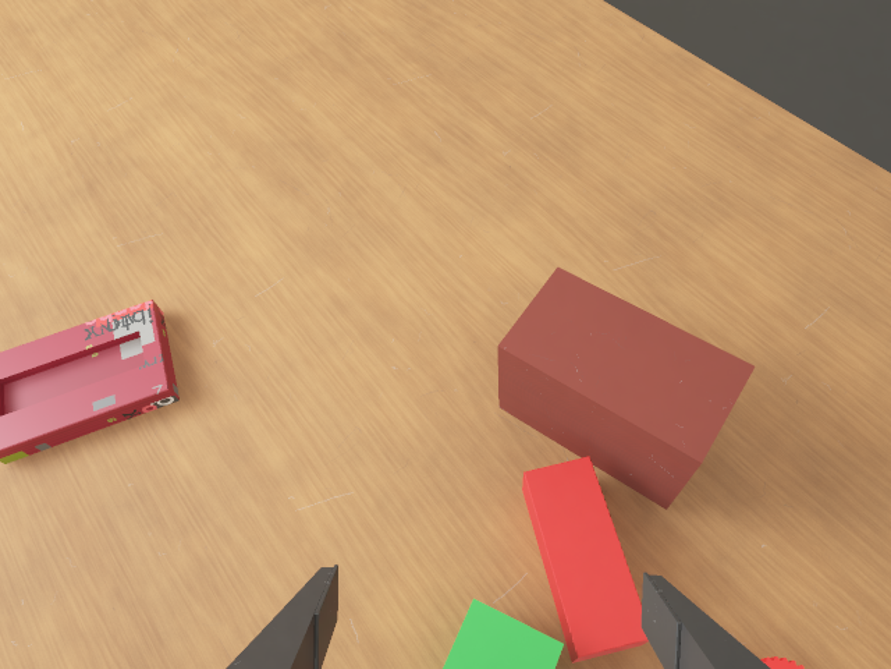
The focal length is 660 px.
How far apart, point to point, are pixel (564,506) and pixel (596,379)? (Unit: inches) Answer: 2.5
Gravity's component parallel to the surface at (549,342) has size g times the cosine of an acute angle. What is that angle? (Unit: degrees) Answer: 90
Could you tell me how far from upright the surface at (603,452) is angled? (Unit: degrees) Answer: 0
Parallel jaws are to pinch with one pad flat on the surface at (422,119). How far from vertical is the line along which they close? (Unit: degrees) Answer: 0
